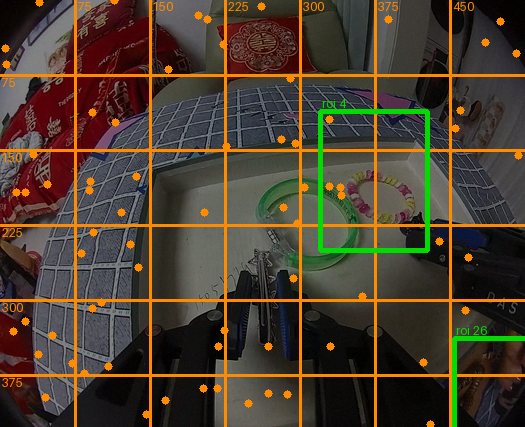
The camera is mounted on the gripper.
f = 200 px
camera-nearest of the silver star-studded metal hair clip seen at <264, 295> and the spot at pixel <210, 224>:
silver star-studded metal hair clip seen at <264, 295>
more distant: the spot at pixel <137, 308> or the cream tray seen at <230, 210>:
cream tray seen at <230, 210>
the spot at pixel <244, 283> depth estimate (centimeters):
10.1
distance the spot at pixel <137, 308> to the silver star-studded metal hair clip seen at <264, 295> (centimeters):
7.8
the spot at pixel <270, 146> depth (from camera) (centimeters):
16.9
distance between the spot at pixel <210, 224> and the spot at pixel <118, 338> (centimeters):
12.6
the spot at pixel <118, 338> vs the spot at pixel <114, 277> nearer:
spot at pixel <118, 338>
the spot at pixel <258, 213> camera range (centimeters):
15.1
